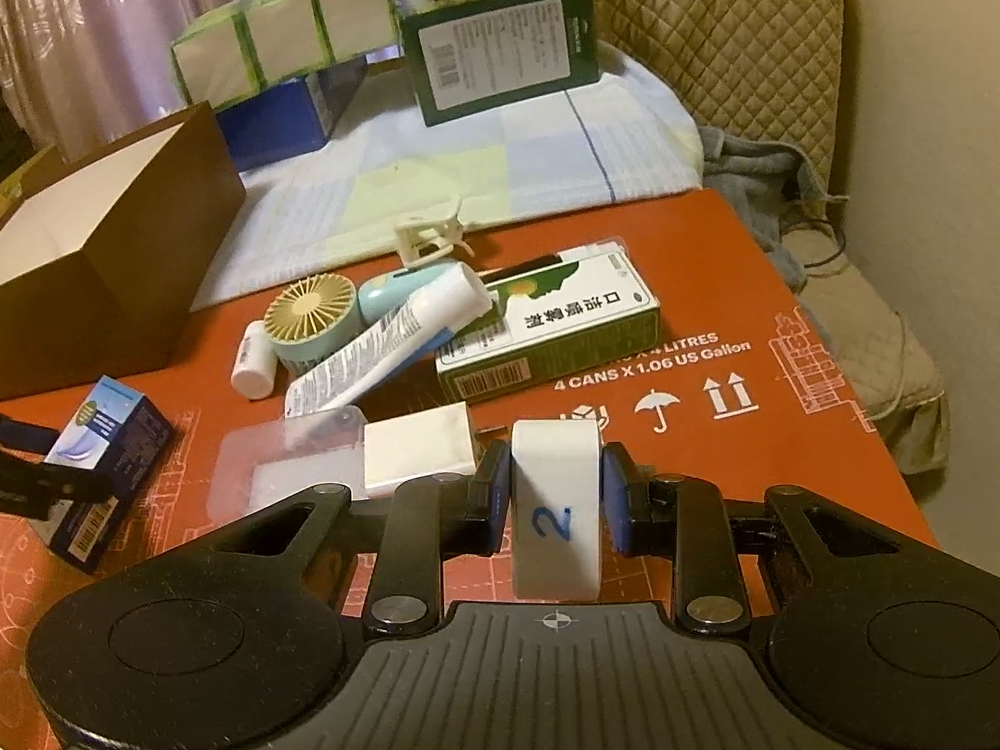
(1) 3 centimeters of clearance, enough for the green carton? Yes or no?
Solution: no
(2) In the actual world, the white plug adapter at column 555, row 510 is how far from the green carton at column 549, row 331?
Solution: about 15.2 centimeters
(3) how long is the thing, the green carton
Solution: about 11.3 centimeters
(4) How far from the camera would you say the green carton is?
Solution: about 26.4 centimeters
